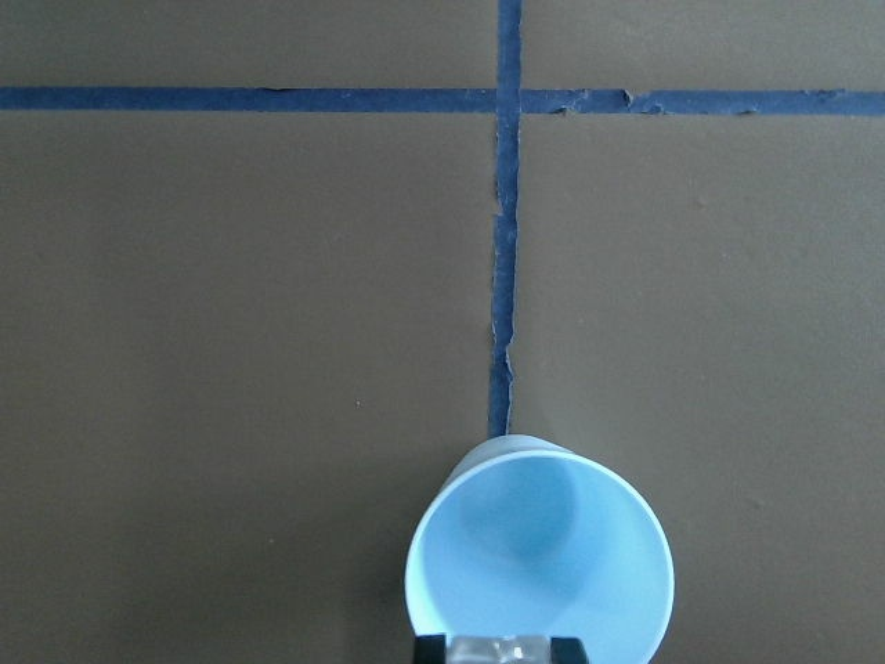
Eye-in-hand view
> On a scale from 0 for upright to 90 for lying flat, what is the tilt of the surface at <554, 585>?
about 17 deg
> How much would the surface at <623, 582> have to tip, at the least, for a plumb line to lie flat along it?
about 8 deg
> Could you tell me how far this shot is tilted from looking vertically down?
about 3 deg
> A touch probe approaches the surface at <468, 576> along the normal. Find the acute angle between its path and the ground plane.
about 12 deg
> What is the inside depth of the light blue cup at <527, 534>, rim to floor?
about 3.0 inches
